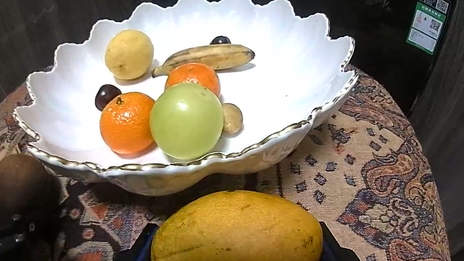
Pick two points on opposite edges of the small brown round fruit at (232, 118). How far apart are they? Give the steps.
Actual span ≈ 2.2 cm
Endpoints: (232, 104), (232, 134)
Span in pixels = 134 − 104 = 30 px
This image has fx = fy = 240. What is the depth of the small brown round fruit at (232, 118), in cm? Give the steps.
Distance = focal length × actual span / span in pixels = 240 × 2.2 / 30 = 17.6 cm
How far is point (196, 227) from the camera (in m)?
0.09
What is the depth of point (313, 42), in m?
0.20
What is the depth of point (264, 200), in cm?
10.1
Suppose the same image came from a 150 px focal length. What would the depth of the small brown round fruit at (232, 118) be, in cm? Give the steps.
Distance = focal length × actual span / span in pixels = 150 × 2.2 / 30 = 11.0 cm
